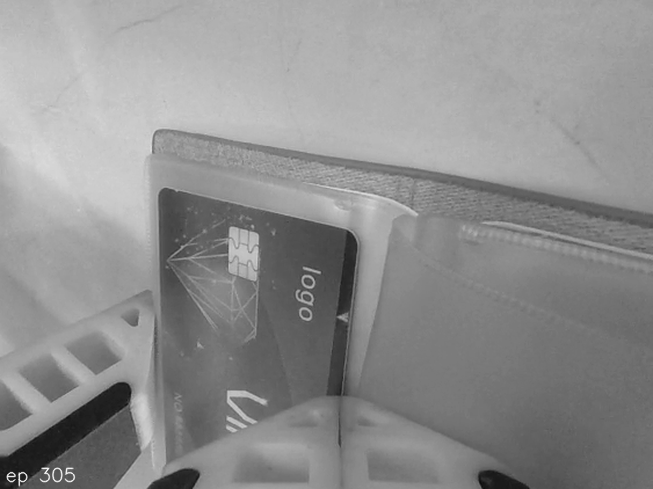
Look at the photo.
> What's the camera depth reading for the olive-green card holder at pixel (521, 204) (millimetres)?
74 millimeters.
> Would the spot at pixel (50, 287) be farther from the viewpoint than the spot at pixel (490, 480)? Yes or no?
Yes
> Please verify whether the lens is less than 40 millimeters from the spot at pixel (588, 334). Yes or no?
No
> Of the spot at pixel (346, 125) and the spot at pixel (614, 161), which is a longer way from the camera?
Looks like the spot at pixel (346, 125).
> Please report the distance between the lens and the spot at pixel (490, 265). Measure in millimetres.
79 millimeters from the camera.
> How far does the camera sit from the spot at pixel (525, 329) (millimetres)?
About 78 millimeters.
